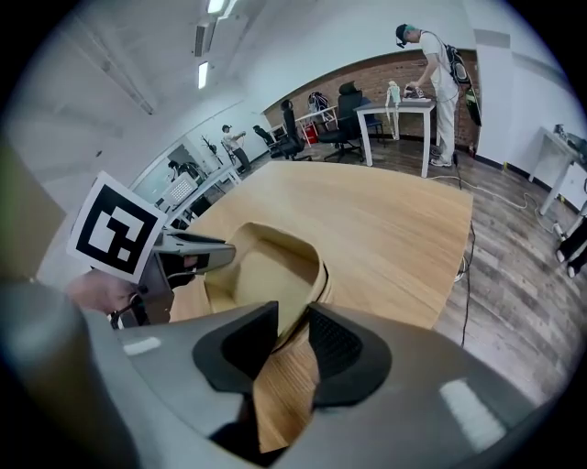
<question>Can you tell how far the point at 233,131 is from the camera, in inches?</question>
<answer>142 in</answer>
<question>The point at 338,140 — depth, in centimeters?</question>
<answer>153 cm</answer>
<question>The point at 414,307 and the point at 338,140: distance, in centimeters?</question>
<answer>196 cm</answer>
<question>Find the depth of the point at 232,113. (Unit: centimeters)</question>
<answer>330 cm</answer>
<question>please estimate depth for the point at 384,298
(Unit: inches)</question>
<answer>5 in</answer>
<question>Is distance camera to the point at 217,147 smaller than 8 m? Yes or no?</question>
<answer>yes</answer>
